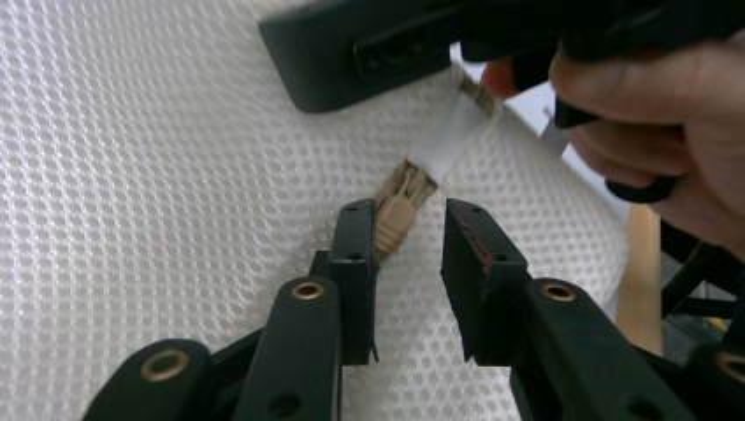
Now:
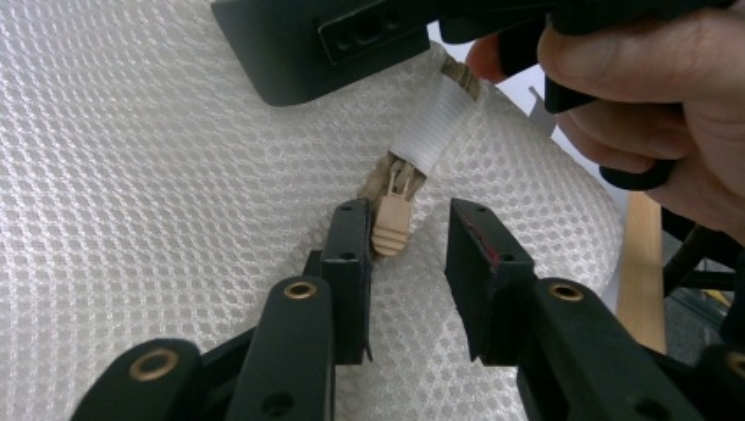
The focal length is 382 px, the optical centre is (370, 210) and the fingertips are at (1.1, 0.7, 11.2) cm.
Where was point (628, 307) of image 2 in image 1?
[626, 324]
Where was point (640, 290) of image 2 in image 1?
[638, 309]
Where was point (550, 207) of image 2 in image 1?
[557, 221]
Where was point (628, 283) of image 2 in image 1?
[626, 302]
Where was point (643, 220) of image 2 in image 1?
[643, 240]
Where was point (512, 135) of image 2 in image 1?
[522, 152]
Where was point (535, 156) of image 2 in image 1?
[543, 173]
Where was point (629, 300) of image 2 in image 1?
[628, 318]
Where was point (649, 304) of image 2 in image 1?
[647, 322]
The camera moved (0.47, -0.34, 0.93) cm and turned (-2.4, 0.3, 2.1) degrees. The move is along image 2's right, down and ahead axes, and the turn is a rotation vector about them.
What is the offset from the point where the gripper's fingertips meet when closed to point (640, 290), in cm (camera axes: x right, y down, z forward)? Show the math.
Same point in image 1: (638, 309)
Lens distortion: small
Corrected for the turn = (638, 309) rotated by (2.4, -0.3, -2.1) degrees = (636, 282)
Parallax in y = 282 - 290 = -8 px, too small to triangulate
Depth ≈ 18.4 cm
Right of the camera ≈ 13.2 cm
Down from the camera ≈ 3.9 cm
Offset = (right, down, depth) - fingertips = (13.2, 3.9, 18.4) - (1.1, 0.7, 11.2) = (12.1, 3.2, 7.2) cm
Is that point where the fingertips would close? no
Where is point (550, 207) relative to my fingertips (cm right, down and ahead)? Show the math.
Same point in image 1: (557, 221)
Lens distortion: small
Corrected for the turn = (557, 221) rotated by (2.4, -0.3, -2.1) degrees = (555, 198)
Parallax in y = 198 - 207 = -9 px, too small to triangulate
Depth ≈ 11.8 cm
Right of the camera = (x - centre x) · depth / focal length = (550 - 370) · 11.8 / 382 = 5.6 cm
Down from the camera = (y - centre y) · depth / focal length = (207 - 210) · 11.8 / 382 = -0.1 cm
Offset = (right, down, depth) - fingertips = (5.6, -0.1, 11.8) - (1.1, 0.7, 11.2) = (4.5, -0.8, 0.6) cm
Is that point where the fingertips would close? maybe
